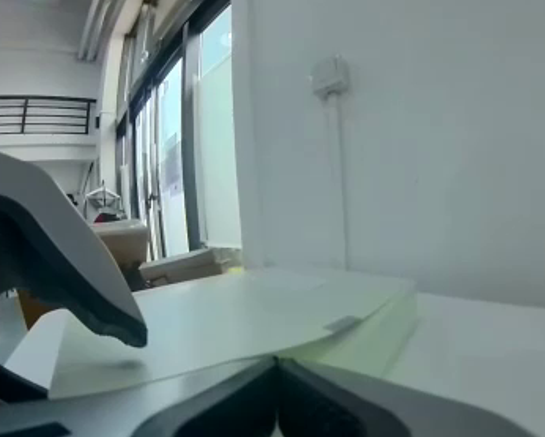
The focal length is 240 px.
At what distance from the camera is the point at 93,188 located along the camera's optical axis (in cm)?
385.9

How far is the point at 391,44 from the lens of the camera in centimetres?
43.0

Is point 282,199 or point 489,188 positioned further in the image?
point 282,199

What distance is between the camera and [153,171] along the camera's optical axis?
89.30 inches

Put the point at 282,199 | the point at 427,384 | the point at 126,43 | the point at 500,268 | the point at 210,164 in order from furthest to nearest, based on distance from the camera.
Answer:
1. the point at 126,43
2. the point at 210,164
3. the point at 282,199
4. the point at 500,268
5. the point at 427,384

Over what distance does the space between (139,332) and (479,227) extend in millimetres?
496

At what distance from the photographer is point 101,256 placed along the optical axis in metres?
0.087

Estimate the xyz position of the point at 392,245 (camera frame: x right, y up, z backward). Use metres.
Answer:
(0.254, -0.054, -0.460)

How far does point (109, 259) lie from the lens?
89mm

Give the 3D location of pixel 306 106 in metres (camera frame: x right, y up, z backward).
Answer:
(0.088, 0.302, -0.605)

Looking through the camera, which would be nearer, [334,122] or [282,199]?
[334,122]

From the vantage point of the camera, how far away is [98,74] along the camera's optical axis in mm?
4052

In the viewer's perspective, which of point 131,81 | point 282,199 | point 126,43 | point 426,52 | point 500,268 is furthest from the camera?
point 126,43

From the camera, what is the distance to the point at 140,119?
2.699 metres

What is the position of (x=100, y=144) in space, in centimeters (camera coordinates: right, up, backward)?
(-288.8, 128.1, -345.4)

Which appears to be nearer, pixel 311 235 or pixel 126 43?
pixel 311 235

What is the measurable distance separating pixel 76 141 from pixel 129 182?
229.4 centimetres

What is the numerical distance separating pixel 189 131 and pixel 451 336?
6.142ft

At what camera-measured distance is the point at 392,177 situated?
1.500 feet

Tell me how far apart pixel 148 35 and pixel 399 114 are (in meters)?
4.154

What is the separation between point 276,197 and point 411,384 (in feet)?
1.923

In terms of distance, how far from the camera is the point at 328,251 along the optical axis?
576 millimetres

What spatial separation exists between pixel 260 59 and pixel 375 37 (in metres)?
0.394
